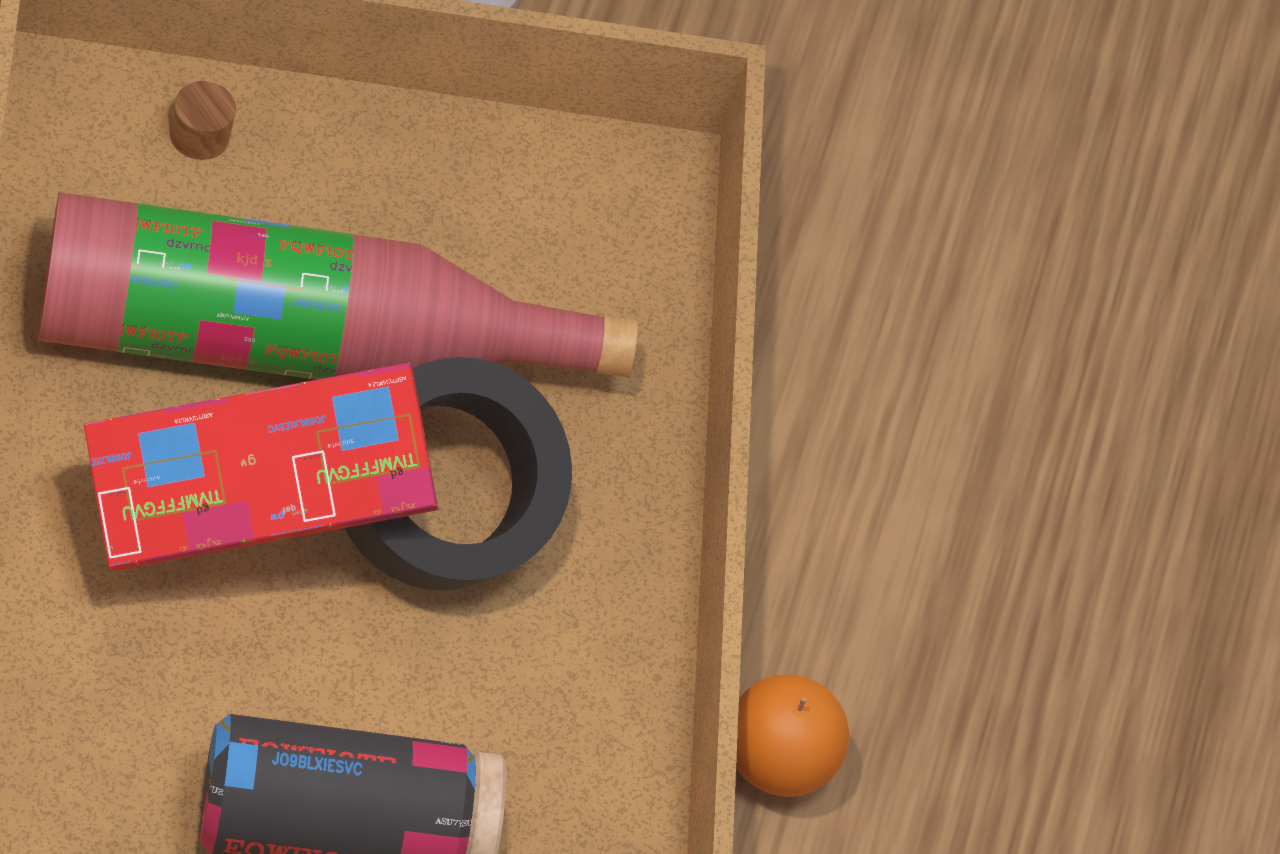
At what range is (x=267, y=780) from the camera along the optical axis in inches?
98.80

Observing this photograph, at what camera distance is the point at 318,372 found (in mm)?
2673

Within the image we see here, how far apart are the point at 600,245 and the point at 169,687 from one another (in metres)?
0.360

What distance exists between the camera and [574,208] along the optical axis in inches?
110.07

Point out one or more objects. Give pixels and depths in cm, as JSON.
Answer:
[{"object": "jar", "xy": [346, 792], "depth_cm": 251.4}, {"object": "box", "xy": [260, 467], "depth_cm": 257.7}]

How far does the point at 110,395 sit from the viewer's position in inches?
105.60

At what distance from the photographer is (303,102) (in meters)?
2.799

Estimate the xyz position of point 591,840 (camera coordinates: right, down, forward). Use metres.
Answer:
(-0.024, 0.204, 2.601)

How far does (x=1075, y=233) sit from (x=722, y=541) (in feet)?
1.097

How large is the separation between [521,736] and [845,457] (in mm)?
250

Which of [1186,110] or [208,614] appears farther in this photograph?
[1186,110]

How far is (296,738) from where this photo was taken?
2525mm

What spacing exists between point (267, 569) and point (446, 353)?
0.143 metres

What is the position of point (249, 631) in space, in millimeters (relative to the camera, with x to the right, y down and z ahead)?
(-195, 102, 2626)

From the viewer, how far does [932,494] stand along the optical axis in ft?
9.015

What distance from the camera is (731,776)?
8.371 feet

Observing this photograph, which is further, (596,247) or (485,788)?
(596,247)

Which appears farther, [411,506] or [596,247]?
[596,247]
